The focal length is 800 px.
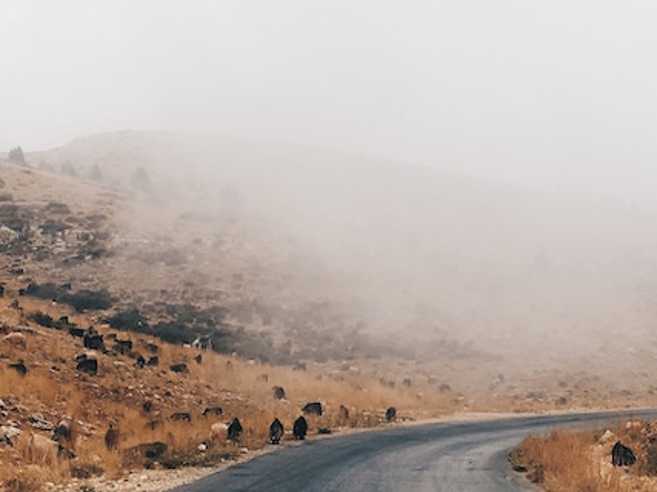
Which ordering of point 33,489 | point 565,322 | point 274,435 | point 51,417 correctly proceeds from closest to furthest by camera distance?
1. point 33,489
2. point 51,417
3. point 274,435
4. point 565,322

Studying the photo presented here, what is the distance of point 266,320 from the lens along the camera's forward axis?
6058 cm

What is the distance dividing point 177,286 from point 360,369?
57.0ft

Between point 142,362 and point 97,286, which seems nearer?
point 142,362

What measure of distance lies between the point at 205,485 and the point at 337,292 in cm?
5468

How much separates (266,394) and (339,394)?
5824mm

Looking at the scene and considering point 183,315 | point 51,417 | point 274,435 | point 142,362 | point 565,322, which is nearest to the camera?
point 51,417

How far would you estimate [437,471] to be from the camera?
723 inches

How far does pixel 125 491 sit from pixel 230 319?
43.9 metres

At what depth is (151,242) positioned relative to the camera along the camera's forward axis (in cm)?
7215

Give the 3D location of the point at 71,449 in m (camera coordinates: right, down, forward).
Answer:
(-5.98, 4.83, 18.92)

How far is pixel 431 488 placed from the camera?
51.1 ft

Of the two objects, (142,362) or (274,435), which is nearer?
(274,435)

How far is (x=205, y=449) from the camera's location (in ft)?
68.6

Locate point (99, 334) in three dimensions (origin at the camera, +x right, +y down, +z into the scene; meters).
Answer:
(-9.64, 3.87, 34.56)

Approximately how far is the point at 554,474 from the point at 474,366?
43.1 m

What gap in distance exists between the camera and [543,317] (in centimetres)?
7510

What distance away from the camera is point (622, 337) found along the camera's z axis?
6934 centimetres

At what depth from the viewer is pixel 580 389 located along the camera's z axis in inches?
2151

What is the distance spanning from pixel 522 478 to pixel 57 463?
10121 millimetres

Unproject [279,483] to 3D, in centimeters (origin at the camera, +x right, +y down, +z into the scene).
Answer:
(-98, 486, 1601)

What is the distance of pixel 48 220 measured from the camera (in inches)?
2869

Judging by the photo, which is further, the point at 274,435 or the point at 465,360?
the point at 465,360
